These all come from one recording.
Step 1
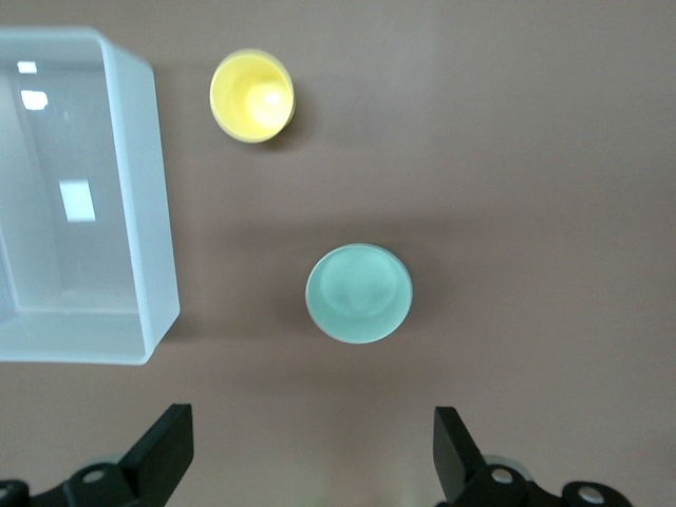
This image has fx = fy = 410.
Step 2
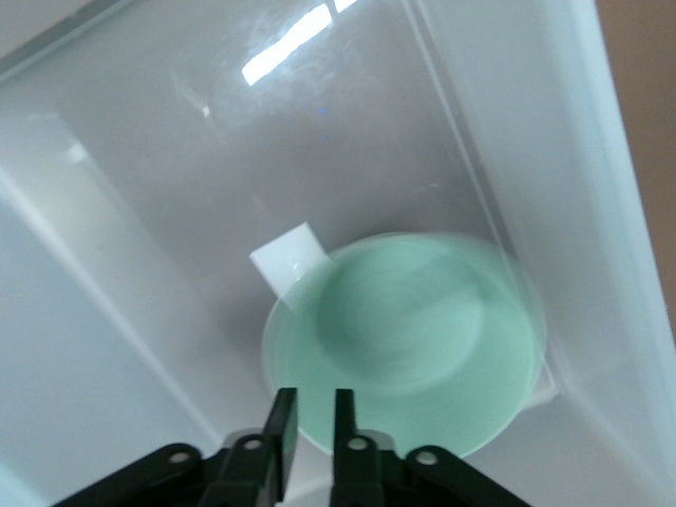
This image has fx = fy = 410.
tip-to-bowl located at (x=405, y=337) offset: right: 4.7 centimetres; up: 1.2 centimetres; forward: 6.7 centimetres
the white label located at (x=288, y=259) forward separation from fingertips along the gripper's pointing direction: 5.8 centimetres
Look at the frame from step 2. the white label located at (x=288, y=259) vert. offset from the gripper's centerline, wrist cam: up: 5.7 centimetres
